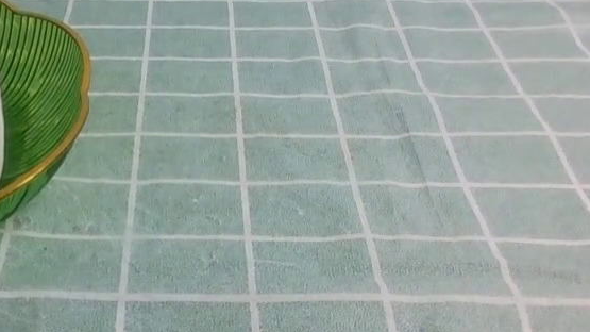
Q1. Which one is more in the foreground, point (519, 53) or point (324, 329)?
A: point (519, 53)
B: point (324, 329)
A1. B

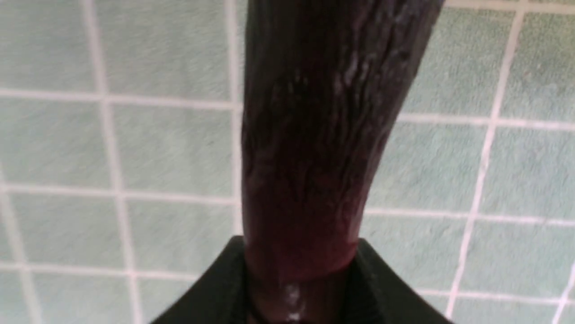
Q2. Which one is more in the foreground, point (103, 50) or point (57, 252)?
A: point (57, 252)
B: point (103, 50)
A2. B

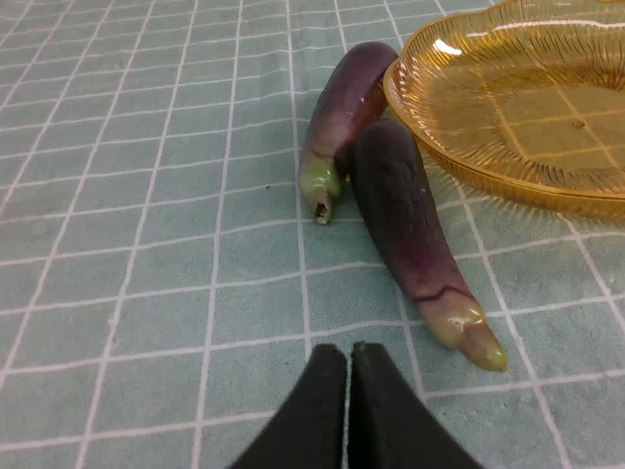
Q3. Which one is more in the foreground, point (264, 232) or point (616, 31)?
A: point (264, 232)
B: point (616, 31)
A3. A

